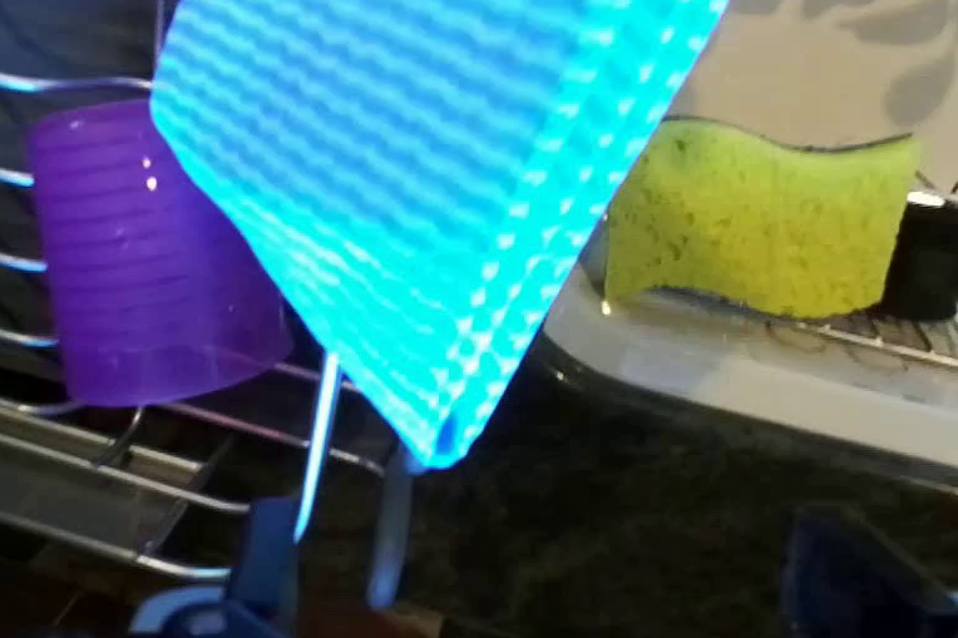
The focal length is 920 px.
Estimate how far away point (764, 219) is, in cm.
37.9
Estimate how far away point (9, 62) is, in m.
0.330
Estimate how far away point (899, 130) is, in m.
0.496
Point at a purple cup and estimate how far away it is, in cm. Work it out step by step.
Pixel: (166, 298)
Opposite edges: (129, 100), (184, 398)
Span in pixels = sqrt((184 - 129)**2 + (398 - 100)**2) = 303 px
Actual span ~ 8.8 cm
Distance = focal length * actual span / span in pixels = 920 * 8.8 / 303 = 26.7 cm
